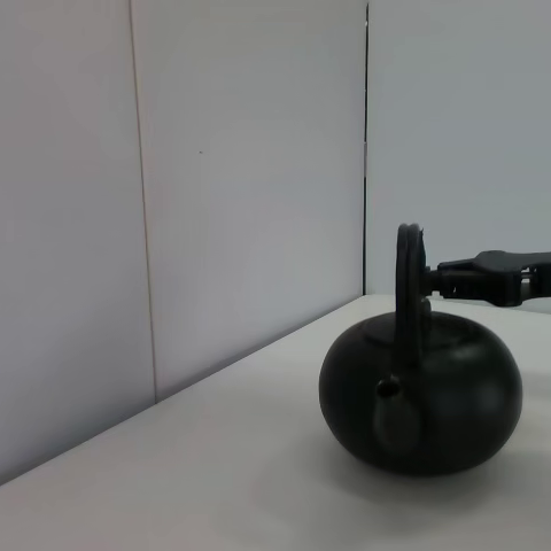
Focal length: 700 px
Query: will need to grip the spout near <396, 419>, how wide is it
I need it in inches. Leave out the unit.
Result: 1.1
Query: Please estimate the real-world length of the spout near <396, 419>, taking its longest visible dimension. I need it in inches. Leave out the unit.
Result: 1.8
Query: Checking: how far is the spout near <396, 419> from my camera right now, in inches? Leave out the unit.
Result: 16.8
